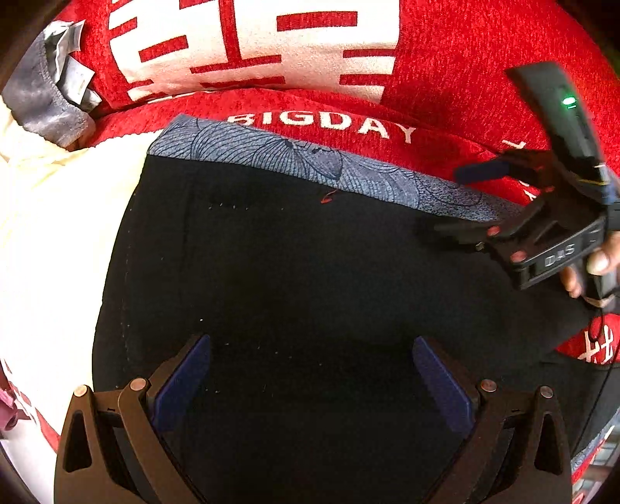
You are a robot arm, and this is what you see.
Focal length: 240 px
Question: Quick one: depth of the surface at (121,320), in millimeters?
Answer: 103 mm.

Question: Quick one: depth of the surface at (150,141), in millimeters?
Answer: 172 mm.

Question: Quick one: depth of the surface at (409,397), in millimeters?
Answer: 112 mm.

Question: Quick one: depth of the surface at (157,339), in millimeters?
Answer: 103 mm.

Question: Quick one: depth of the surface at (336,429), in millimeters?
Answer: 100 mm.

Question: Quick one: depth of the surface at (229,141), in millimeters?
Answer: 142 mm.

